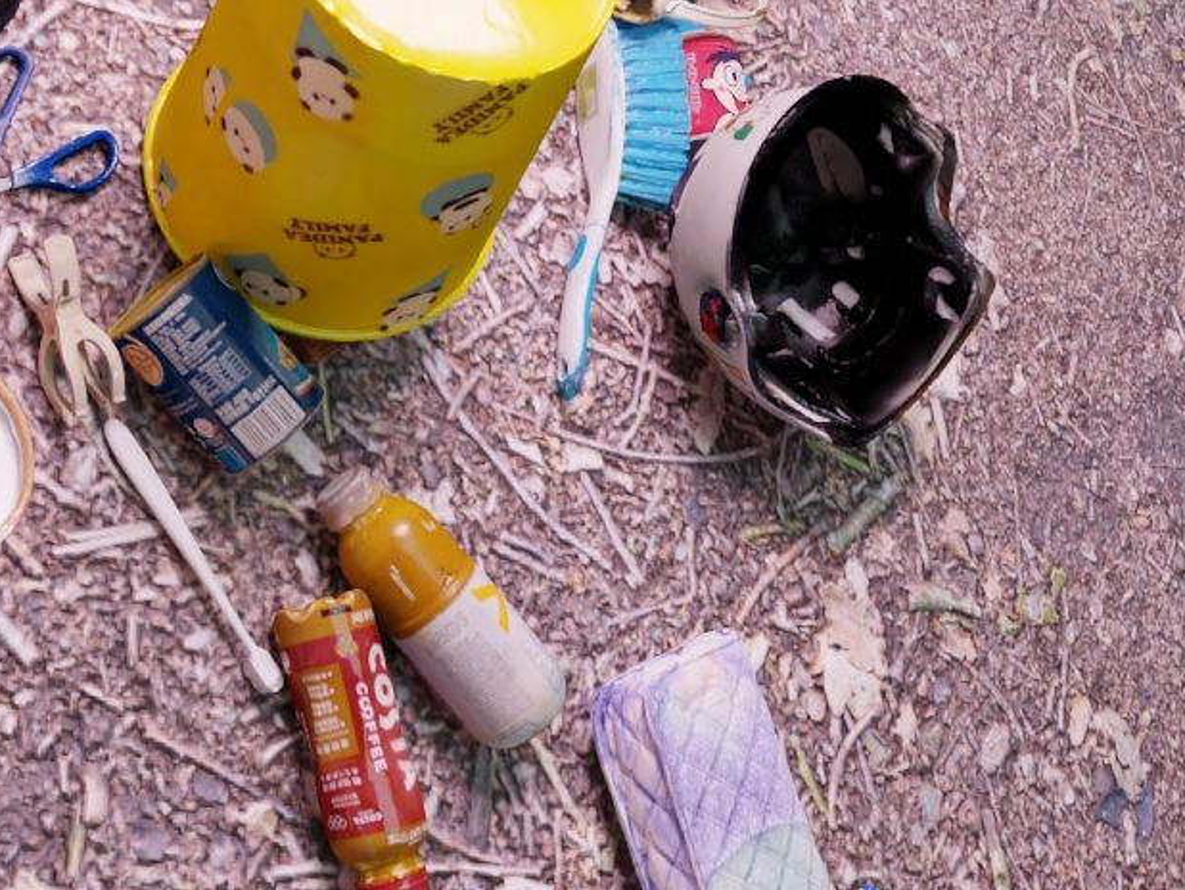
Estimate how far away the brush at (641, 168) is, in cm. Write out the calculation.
Edges: (607, 24), (578, 393)
Real size across the line of sight ≈ 26.8 cm
Size in pixels = √((607 − 578)² + (393 − 24)²) = 370 px
Focal length ≈ 1760 px
Distance = focal length × real size ÷ size in pixels = 1760 × 26.8 ÷ 370 = 127.5 cm
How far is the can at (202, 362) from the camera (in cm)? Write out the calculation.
Edges: (148, 290), (284, 441)
Real size across the line of sight ≈ 11.7 cm
Size in pixels = √((284 − 148)² + (441 − 290)²) = 203 px
Distance = focal length × real size ÷ size in pixels = 1760 × 11.7 ÷ 203 = 101.4 cm
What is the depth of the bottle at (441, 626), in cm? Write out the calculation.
Edges: (332, 481), (542, 731)
Real size across the line of sight ≈ 19.5 cm
Size in pixels = √((542 − 332)² + (731 − 481)²) = 326 px
Distance = focal length × real size ÷ size in pixels = 1760 × 19.5 ÷ 326 = 105.3 cm
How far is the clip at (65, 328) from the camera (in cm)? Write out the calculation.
Edges: (47, 238), (114, 404)
Real size across the line of sight ≈ 10.0 cm
Size in pixels = √((114 − 47)² + (404 − 238)²) = 179 px
Distance = focal length × real size ÷ size in pixels = 1760 × 10.0 ÷ 179 = 98.3 cm
